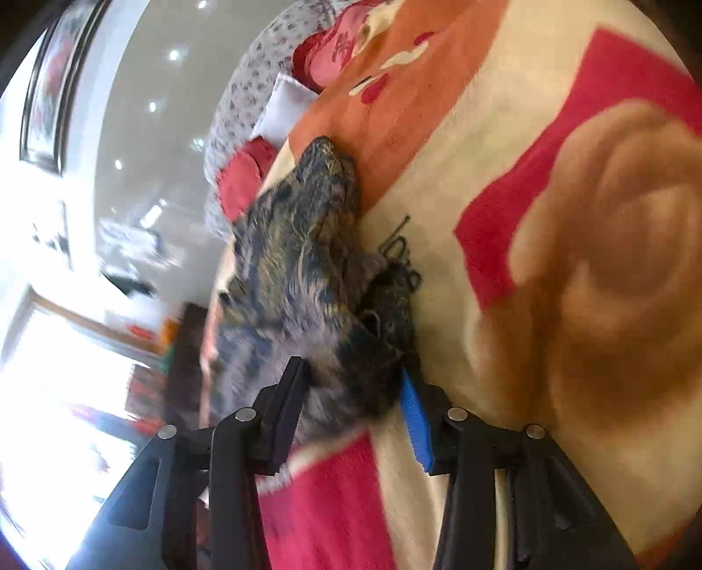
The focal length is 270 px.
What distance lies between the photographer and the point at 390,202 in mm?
169

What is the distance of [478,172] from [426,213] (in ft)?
0.12

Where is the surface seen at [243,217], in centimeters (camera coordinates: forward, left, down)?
(33.6, 14.6, -10.4)

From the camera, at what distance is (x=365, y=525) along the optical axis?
3.25 inches

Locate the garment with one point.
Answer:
(302, 271)

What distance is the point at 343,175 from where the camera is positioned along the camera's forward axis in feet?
0.62

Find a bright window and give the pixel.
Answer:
(57, 372)

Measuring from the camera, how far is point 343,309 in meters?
0.11

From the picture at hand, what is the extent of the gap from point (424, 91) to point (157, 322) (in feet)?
8.55

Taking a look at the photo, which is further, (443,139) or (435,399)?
(443,139)

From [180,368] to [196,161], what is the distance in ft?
4.43

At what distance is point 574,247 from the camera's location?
64 mm

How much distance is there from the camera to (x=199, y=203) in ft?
4.25

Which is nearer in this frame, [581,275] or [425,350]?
[581,275]

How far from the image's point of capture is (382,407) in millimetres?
110

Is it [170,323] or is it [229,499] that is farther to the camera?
[170,323]

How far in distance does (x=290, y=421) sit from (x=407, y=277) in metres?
0.09

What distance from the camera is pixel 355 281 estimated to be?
0.434 ft

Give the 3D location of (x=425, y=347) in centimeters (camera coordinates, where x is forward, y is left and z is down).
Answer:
(11.3, -3.2, 2.3)
